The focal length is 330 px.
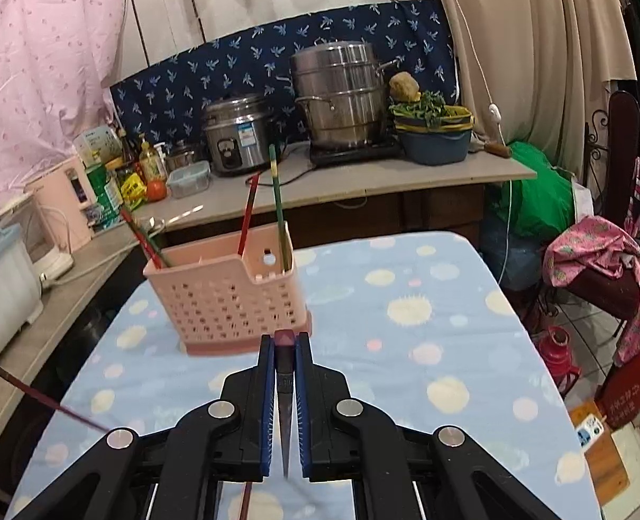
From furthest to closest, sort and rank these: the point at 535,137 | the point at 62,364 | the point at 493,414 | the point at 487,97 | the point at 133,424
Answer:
the point at 535,137 > the point at 487,97 > the point at 62,364 > the point at 133,424 > the point at 493,414

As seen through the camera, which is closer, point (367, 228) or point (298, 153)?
point (367, 228)

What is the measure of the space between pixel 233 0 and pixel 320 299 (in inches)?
51.61

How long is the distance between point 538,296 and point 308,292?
3.515 ft

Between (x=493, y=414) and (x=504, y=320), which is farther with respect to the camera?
(x=504, y=320)

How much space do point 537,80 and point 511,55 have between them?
158 millimetres

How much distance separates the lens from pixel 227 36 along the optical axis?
1.019 m

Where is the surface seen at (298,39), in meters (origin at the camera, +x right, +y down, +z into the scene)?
(-0.059, -0.837, 1.041)

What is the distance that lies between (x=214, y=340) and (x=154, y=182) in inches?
32.09

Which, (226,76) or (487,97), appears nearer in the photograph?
(487,97)

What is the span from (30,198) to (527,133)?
172.3 centimetres

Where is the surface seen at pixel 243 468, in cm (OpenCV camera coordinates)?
(-1.6, 4.5, 5.9)

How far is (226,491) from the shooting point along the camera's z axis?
0.836ft

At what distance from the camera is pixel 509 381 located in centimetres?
30.4

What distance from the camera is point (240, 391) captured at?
0.276 ft

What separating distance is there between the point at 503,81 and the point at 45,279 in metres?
1.550

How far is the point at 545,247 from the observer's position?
916mm

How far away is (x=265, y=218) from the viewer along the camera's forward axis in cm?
86.8

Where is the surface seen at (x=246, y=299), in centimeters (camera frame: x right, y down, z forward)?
(-8.7, 4.7, 38.3)

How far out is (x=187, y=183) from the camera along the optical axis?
3.123 ft

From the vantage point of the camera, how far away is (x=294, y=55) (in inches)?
33.29

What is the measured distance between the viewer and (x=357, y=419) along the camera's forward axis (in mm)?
70

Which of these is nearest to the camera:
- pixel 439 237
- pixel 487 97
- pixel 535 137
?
pixel 439 237
